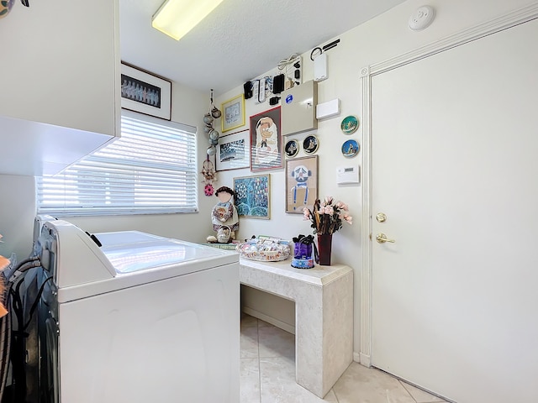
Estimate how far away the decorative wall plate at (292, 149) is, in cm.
210.0
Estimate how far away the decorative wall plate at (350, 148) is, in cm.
174.9
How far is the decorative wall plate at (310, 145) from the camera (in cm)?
196.7
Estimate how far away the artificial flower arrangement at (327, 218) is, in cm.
171.5
